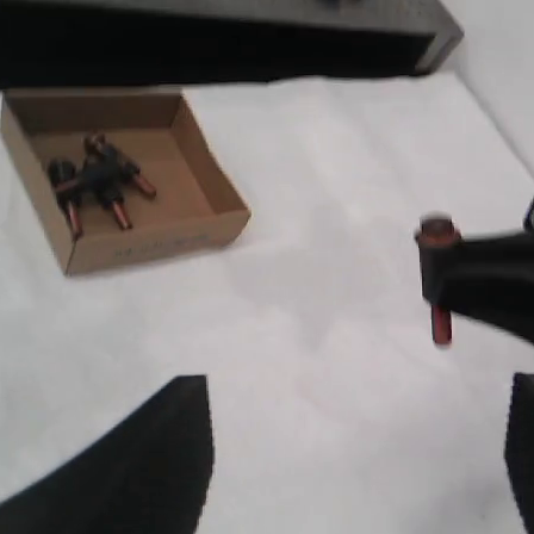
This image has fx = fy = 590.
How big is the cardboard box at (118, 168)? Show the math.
Physical size ≈ 15.2 cm
Edge pixels: (25, 186), (209, 151)
Size in pixels = √((209 − 25)² + (186 − 151)²) = 187 px
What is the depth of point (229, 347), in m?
0.48
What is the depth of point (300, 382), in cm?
49.9
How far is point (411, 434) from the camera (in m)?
0.53
